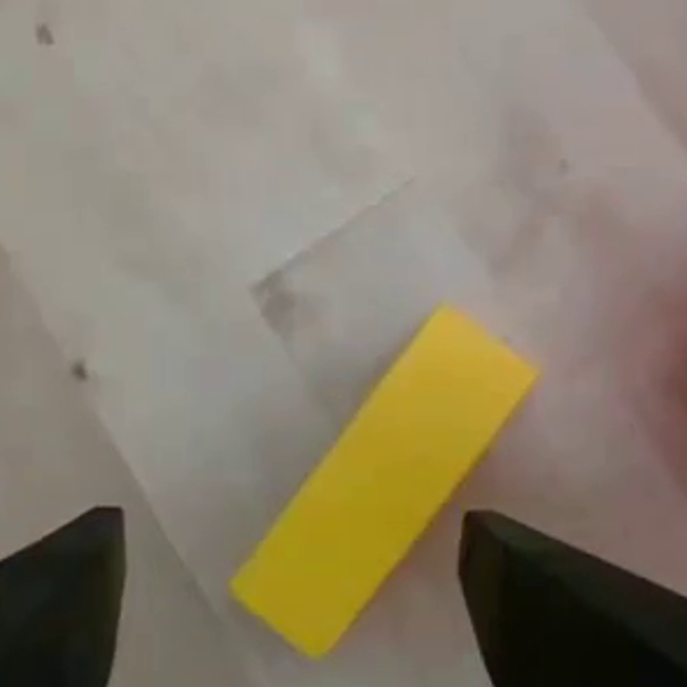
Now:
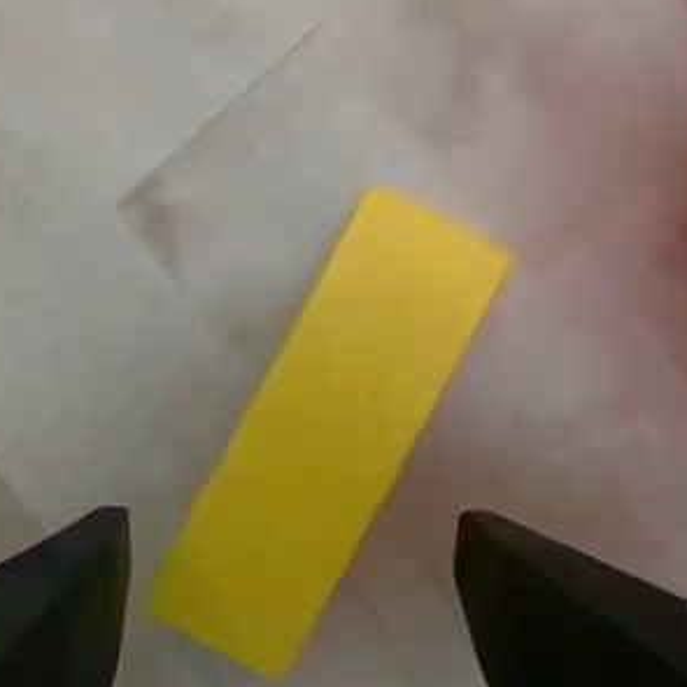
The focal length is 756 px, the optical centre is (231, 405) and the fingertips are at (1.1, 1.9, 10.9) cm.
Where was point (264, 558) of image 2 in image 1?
[321, 564]
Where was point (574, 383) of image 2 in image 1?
[583, 470]
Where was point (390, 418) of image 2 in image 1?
[432, 477]
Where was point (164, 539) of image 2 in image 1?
[251, 540]
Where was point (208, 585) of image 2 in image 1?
[277, 578]
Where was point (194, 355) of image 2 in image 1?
[292, 408]
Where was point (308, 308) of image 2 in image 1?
[380, 387]
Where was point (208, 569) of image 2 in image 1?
[279, 566]
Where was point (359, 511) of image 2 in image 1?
[398, 541]
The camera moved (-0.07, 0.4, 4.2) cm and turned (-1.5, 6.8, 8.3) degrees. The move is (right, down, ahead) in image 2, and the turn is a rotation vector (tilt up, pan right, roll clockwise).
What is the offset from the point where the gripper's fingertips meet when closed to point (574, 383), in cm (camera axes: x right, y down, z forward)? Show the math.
Match in image 1: (583, 470)
Lens distortion: small
Without the rotation = (583, 470) rotated by (1.5, -6.8, -8.3) degrees = (483, 405)
Parallax in x = 483 - 574 = -91 px
Pixels from centre = 483 - 231 = 252 px
Depth = (focal length * move right - pixels from centre * move ahead) / parallax = (756 * (-0.07) - 252 * 4.2) / (-91) = (-52.92 - 1058.4) / (-91) = -1111.32 / (-91) = 12.2 cm
Right of the camera = (x - centre x) * depth / focal length = (574 - 231) * 12.2 / 756 = 5.5 cm
Down from the camera = (y - centre y) * depth / focal length = (383 - 405) * 12.2 / 756 = -0.4 cm
Offset = (right, down, depth) - fingertips = (5.5, -0.4, 12.2) - (1.1, 1.9, 10.9) = (4.4, -2.3, 1.3) cm
Between the fingers? no
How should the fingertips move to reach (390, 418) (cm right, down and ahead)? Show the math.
Match in image 1: (432, 477)
Lens distortion: small
Without the rotation = (432, 477) rotated by (1.5, -6.8, -8.3) degrees = (345, 433)
Parallax in x = 345 - 390 = -45 px
Pixels from centre = 345 - 231 = 114 px
Depth = (focal length * move right - pixels from centre * move ahead) / parallax = (756 * (-0.07) - 114 * 4.2) / (-45) = (-52.92 - 478.8) / (-45) = -531.72 / (-45) = 11.8 cm
Right of the camera = (x - centre x) * depth / focal length = (390 - 231) * 11.8 / 756 = 2.5 cm
Down from the camera = (y - centre y) * depth / focal length = (418 - 405) * 11.8 / 756 = 0.2 cm
Offset = (right, down, depth) - fingertips = (2.5, 0.2, 11.8) - (1.1, 1.9, 10.9) = (1.4, -1.7, 0.9) cm
Between the fingers? maybe
